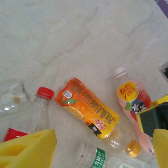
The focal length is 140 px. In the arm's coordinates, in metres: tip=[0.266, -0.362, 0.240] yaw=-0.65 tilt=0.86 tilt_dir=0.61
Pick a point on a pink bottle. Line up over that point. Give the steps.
Pink bottle: at (131, 96)
Going straight down, the gripper lands at: (68, 135)
Error right in the image ≈ 0.116 m
Error up in the image ≈ 0.077 m
Image right, in the arm's axes = (cos(yaw), sin(yaw)) = (cos(-0.65), sin(-0.65)) = (0.796, -0.605)
Image up, in the arm's axes = (-sin(yaw), cos(yaw)) = (0.605, 0.796)
Move = error right × image right + error up × image up = 0.116 × (0.796, -0.605) + 0.077 × (0.605, 0.796) = (0.139, -0.009) m
Target = tip + move = (0.266, -0.362) + (0.139, -0.009) = (0.405, -0.371) m
Distance to move = √(0.139² + (-0.009)²) = 0.139 m
Lined up already (within 0.02 m)? 0.139 ≥ 0.02, so no
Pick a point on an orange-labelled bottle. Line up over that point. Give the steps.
Orange-labelled bottle: at (87, 108)
Going straight down, the gripper lands at: (68, 135)
Error right in the image ≈ 0.024 m
Error up in the image ≈ 0.047 m
Image right, in the arm's axes = (cos(yaw), sin(yaw)) = (cos(-0.65), sin(-0.65)) = (0.796, -0.605)
Image up, in the arm's axes = (-sin(yaw), cos(yaw)) = (0.605, 0.796)
Move = error right × image right + error up × image up = 0.024 × (0.796, -0.605) + 0.047 × (0.605, 0.796) = (0.048, 0.023) m
Target = tip + move = (0.266, -0.362) + (0.048, 0.023) = (0.314, -0.339) m
Distance to move = √(0.048² + 0.023²) = 0.053 m
Lined up already (within 0.02 m)? 0.053 ≥ 0.02, so no
